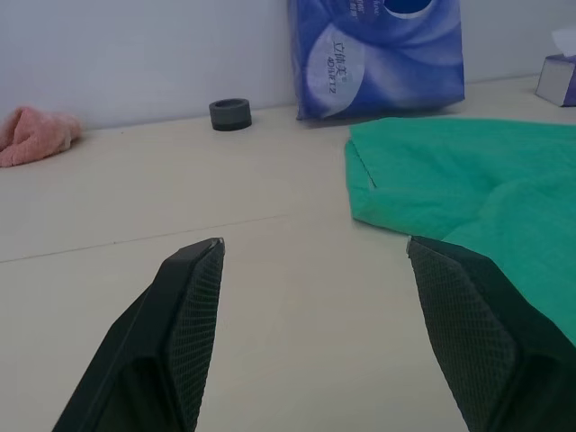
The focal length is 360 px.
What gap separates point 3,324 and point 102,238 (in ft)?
0.311

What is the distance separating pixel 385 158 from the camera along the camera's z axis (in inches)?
14.42

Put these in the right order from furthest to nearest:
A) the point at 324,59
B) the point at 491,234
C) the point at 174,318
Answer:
the point at 324,59 → the point at 491,234 → the point at 174,318

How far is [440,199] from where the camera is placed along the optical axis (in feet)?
0.886

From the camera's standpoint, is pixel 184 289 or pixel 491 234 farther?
pixel 491 234

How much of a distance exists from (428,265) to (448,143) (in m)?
0.298

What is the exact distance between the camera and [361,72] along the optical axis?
48.7 centimetres

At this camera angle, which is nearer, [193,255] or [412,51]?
[193,255]

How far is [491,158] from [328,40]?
0.916ft

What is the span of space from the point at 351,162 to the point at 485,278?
1.032ft

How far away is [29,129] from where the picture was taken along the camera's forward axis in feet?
1.594

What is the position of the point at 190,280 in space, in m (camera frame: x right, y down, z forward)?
(-0.021, 0.013, 0.074)

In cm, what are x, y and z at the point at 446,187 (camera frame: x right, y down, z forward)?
(13.5, -2.7, 30.2)

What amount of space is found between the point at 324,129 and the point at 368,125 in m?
0.076

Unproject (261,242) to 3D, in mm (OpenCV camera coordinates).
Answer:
(-20, 18, 267)

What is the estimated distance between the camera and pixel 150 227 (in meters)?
0.301

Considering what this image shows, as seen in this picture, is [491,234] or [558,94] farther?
[558,94]

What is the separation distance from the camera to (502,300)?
0.066 metres

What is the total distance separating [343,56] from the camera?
483mm

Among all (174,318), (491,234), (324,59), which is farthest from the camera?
(324,59)

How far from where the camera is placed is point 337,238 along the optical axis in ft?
0.858

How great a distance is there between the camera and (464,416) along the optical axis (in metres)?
0.073

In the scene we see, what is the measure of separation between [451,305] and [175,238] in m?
0.240
